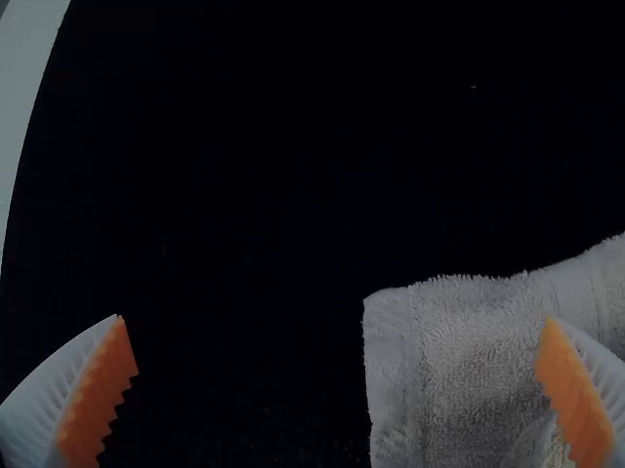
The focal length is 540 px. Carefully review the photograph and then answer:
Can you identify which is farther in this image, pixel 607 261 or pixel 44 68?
pixel 44 68

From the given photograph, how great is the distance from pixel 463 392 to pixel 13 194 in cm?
34.3

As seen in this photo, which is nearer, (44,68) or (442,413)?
(442,413)

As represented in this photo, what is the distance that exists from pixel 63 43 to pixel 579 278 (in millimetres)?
445

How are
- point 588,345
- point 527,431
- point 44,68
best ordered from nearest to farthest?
point 588,345 < point 527,431 < point 44,68

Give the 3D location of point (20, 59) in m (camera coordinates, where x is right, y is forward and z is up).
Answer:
(-0.332, 0.427, 0.191)

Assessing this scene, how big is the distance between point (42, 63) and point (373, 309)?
0.407 metres

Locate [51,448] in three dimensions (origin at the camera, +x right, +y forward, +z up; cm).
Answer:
(-5.3, 7.8, -3.8)

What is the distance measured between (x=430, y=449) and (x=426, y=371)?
0.027 meters

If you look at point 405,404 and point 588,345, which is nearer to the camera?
point 588,345

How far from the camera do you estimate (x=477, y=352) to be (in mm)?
162

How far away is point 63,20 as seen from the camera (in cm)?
41.4

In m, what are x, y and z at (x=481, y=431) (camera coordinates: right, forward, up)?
(0.046, 0.160, -0.061)

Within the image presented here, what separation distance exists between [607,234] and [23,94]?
0.461 m

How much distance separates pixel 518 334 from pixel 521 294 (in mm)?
15

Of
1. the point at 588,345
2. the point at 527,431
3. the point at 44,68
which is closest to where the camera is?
the point at 588,345

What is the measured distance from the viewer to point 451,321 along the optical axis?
0.169 m

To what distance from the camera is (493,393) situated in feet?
0.522

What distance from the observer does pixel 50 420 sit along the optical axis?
84 millimetres

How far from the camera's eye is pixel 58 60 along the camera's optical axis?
15.05 inches

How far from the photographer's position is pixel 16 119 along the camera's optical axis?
1.229 feet

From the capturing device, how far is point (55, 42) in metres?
0.402

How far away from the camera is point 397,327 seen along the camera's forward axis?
0.172 metres
